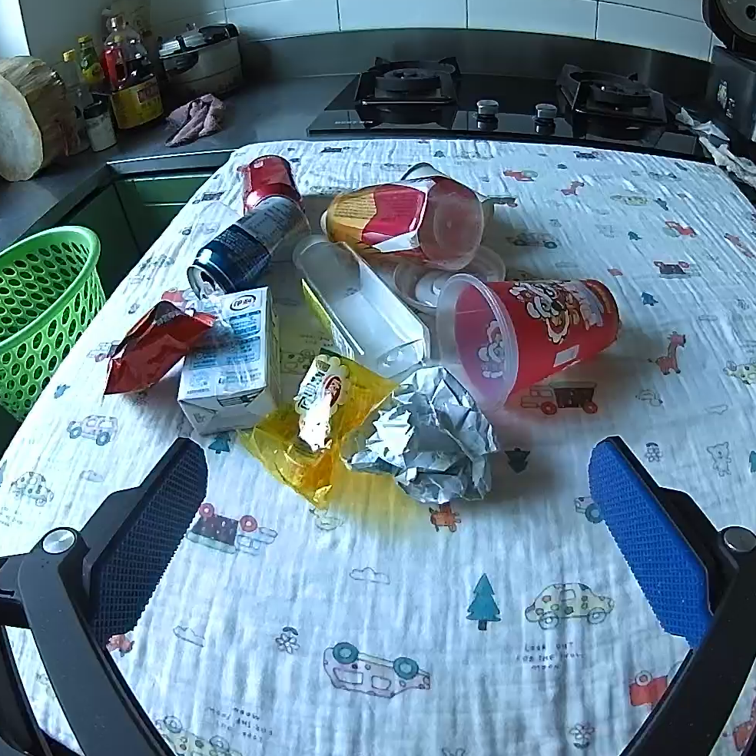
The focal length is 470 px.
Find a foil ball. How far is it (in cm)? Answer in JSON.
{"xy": [434, 440], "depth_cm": 24.8}
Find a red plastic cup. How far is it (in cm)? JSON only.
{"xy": [534, 333], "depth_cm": 27.5}
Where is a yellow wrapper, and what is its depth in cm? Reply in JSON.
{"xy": [319, 425], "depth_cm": 26.0}
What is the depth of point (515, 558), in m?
0.234
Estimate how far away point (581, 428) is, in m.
0.296
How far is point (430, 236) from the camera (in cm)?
33.6
